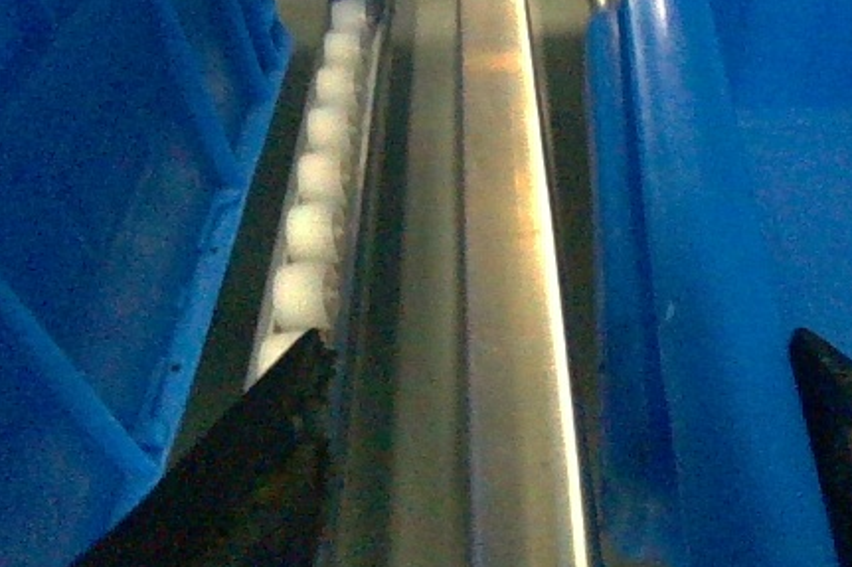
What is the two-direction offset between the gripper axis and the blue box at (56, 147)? left by 0.133 m / down by 0.037 m
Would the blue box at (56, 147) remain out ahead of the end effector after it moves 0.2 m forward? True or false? false
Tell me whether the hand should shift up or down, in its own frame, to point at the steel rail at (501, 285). down
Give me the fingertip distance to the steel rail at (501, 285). 0.206 m
